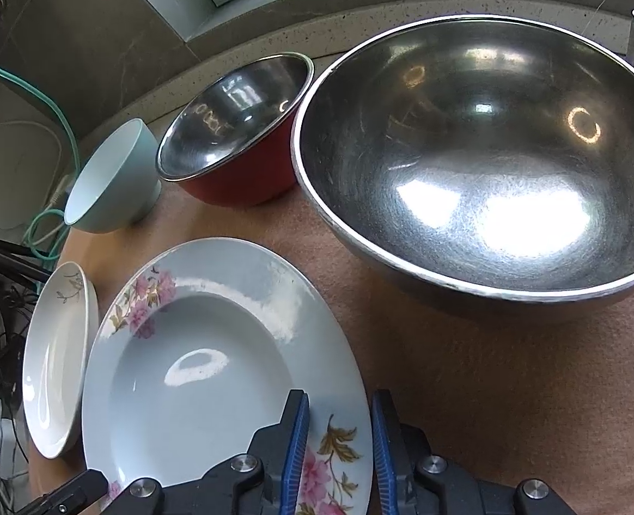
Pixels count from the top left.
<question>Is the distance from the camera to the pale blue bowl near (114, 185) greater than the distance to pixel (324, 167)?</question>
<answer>yes</answer>
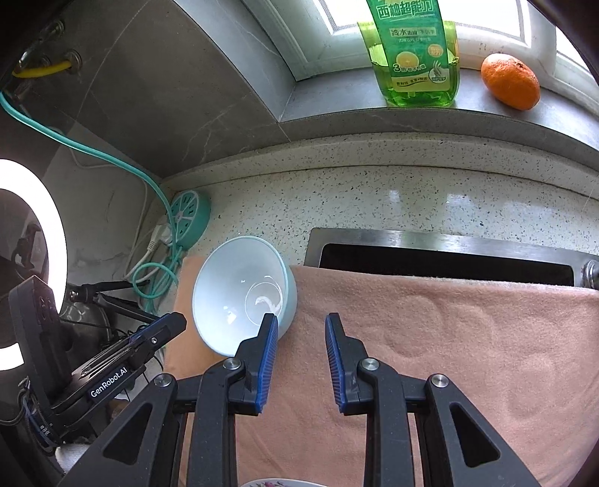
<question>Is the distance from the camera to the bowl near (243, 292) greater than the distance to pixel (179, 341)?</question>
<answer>no</answer>
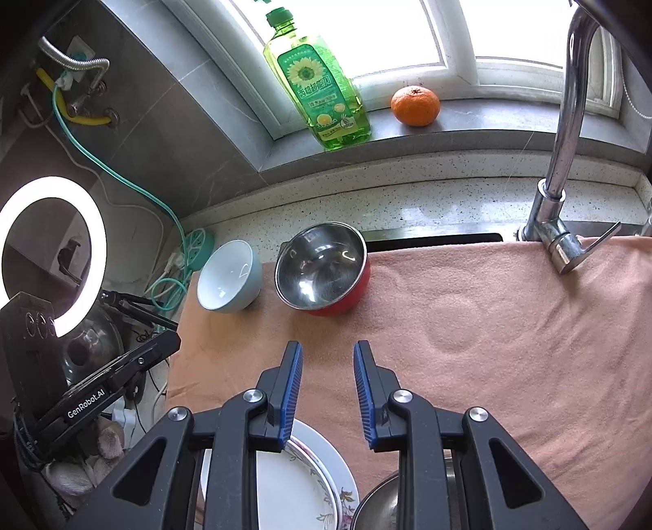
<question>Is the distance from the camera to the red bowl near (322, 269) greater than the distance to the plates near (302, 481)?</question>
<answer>yes</answer>
